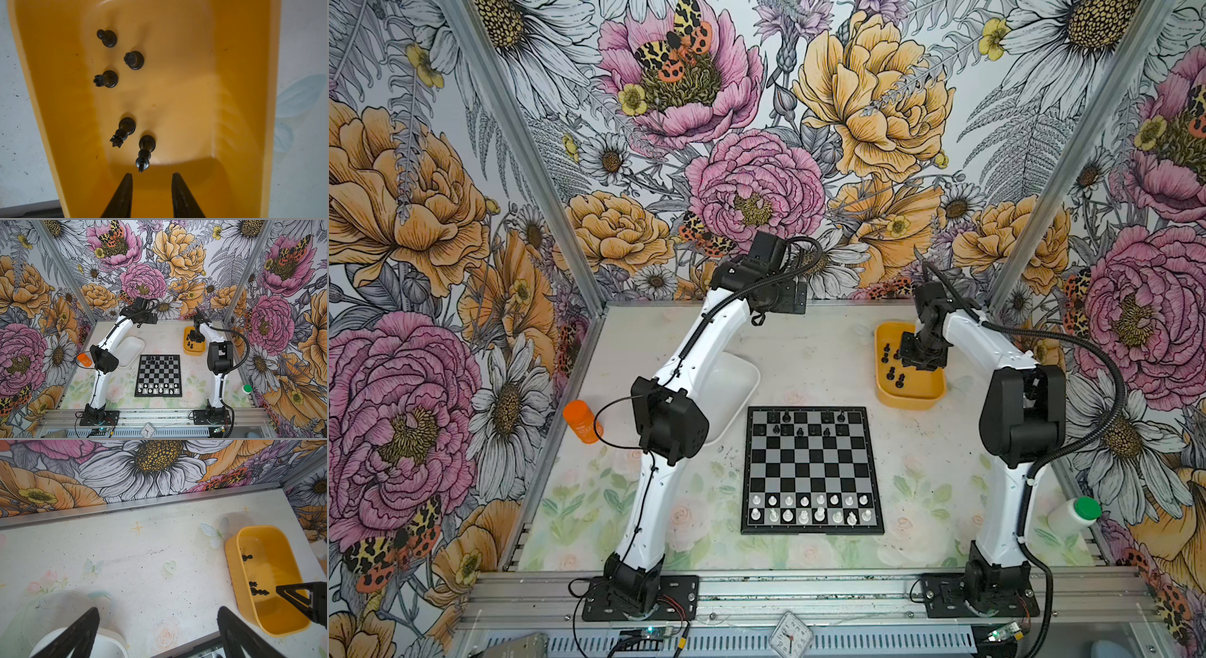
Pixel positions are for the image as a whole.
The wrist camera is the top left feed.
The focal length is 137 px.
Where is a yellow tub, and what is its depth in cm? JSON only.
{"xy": [48, 100], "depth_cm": 10.7}
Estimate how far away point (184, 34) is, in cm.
13.9
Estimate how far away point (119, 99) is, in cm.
15.8
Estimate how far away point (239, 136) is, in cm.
12.1
